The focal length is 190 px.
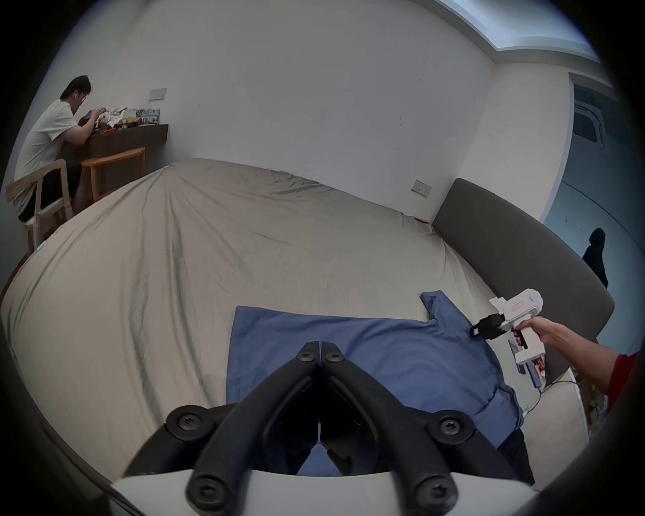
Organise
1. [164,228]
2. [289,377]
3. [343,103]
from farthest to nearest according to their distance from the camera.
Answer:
[343,103]
[164,228]
[289,377]

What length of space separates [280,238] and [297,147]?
2.905 feet

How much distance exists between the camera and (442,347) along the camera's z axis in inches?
15.24

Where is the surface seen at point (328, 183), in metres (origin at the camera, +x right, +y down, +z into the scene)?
(0.036, -0.533, 1.278)

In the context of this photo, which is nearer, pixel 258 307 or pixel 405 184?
pixel 258 307

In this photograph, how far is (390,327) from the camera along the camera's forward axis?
0.40m

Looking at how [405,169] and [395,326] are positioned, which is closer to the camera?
[395,326]

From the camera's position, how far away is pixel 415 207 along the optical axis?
142.5 centimetres

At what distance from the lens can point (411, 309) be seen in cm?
47.4

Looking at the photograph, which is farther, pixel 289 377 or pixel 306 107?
pixel 306 107

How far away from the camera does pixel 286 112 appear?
96.8cm

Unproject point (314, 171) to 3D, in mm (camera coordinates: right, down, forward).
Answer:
(-59, -603, 1223)

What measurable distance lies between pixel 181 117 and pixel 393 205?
1752 mm

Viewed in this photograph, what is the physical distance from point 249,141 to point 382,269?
115.4 centimetres

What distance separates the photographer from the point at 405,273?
626 mm

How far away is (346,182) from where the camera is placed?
4.217ft

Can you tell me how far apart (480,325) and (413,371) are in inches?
11.95

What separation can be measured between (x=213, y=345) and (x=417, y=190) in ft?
5.20

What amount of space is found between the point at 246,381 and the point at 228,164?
128.1cm

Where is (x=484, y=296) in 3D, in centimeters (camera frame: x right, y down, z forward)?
(81.5, 18.9, 73.0)

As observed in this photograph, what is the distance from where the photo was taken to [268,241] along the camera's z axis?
512mm

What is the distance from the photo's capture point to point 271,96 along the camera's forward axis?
35.23 inches

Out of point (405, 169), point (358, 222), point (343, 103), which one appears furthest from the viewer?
point (405, 169)
